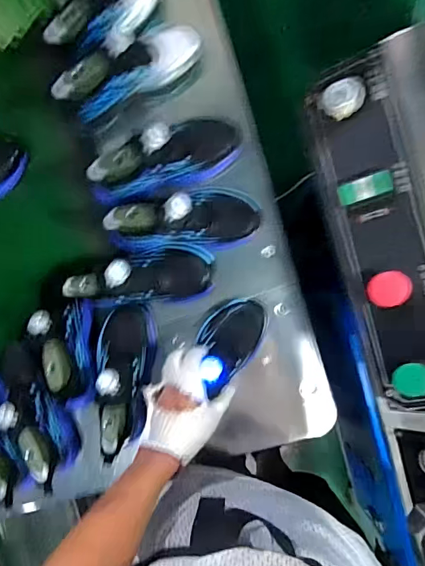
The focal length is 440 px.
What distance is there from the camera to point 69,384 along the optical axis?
2.009 ft

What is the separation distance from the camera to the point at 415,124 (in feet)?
1.783

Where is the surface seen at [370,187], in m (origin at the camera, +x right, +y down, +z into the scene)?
(0.177, -0.105, 0.543)

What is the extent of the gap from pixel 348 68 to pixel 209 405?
0.440m

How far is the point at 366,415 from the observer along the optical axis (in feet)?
2.616

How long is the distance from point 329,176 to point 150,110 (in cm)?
31.9

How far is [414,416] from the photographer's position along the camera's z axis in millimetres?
719

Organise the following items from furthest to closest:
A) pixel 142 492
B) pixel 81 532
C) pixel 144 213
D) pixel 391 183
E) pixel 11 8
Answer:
pixel 11 8, pixel 144 213, pixel 391 183, pixel 142 492, pixel 81 532

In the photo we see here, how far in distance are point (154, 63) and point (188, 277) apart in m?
0.308

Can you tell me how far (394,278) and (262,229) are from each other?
9.02 inches

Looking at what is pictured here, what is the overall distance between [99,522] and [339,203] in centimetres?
45.6

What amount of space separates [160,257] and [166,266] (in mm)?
16

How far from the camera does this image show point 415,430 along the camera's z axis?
71.9cm

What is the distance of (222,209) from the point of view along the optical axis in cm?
66.1

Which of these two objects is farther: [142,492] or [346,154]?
[346,154]

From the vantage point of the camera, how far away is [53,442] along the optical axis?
0.628 metres

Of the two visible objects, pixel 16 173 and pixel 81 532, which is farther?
pixel 16 173

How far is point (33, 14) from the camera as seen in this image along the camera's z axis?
0.716 m

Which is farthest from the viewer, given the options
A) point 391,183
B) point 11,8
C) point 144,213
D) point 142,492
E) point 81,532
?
point 11,8

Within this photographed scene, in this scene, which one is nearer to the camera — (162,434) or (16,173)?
(162,434)

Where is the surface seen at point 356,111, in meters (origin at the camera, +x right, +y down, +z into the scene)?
(0.163, -0.194, 0.560)

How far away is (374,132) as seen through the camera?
1.823 feet

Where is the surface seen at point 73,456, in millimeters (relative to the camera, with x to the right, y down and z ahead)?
(-228, 285, 665)
